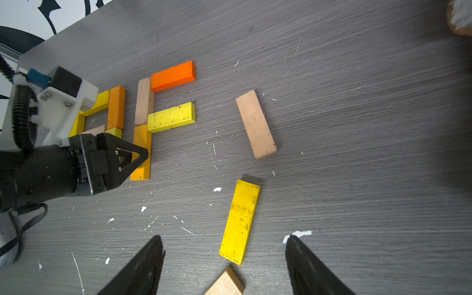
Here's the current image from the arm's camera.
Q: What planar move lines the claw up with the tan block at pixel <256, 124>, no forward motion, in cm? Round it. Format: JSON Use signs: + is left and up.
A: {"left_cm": -4, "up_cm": 2}
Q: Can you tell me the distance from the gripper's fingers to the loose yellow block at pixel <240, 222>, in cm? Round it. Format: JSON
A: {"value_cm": 12}
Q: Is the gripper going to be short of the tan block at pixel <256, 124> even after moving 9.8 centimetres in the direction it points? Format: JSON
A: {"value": true}
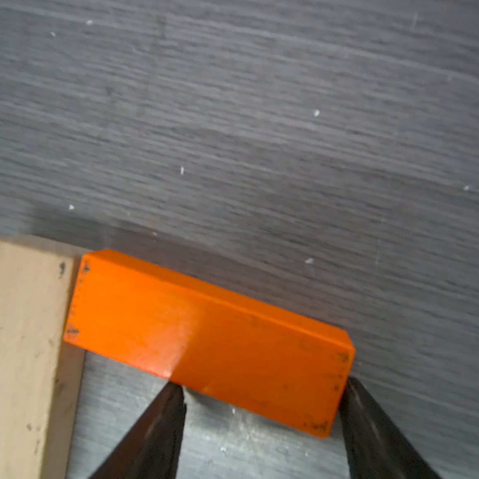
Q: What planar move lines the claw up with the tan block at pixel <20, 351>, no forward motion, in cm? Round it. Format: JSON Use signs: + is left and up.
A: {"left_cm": 8, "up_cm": 1}
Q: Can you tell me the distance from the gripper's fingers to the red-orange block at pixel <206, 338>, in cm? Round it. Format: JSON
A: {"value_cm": 3}
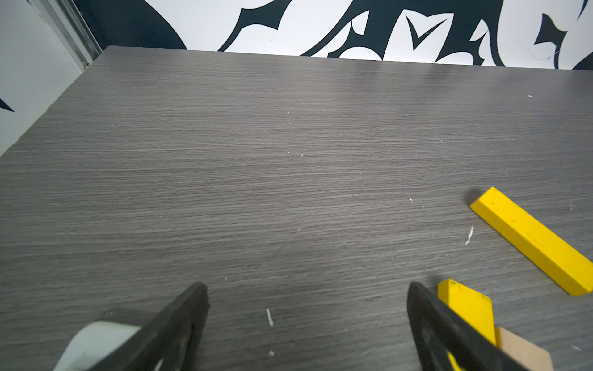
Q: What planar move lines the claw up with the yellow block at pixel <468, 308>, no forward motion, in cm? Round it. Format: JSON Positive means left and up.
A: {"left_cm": -11, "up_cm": -4}
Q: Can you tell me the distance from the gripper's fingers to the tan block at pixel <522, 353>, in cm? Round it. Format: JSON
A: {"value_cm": 14}
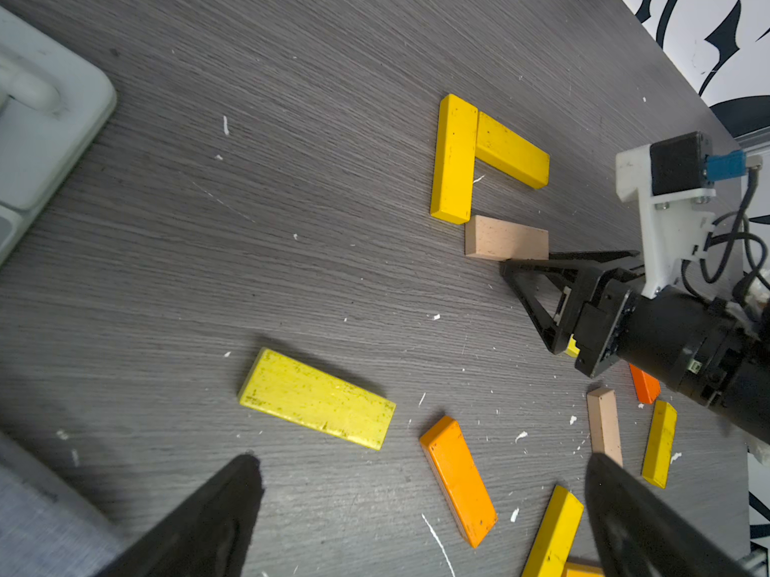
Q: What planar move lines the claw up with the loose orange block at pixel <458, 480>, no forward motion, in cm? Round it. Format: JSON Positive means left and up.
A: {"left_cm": -3, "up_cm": -13}
